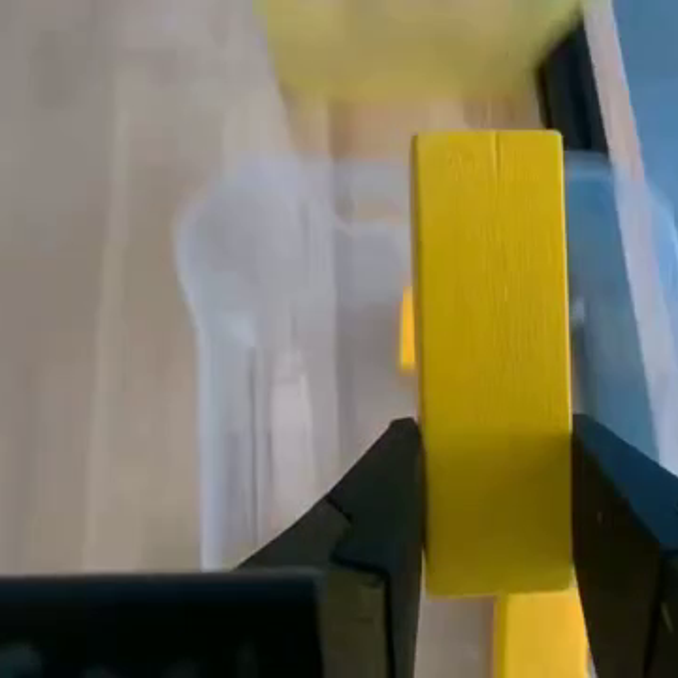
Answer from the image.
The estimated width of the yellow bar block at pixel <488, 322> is 23 mm.
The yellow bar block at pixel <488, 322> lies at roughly 96 mm from the camera.
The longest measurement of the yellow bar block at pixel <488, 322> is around 71 mm.
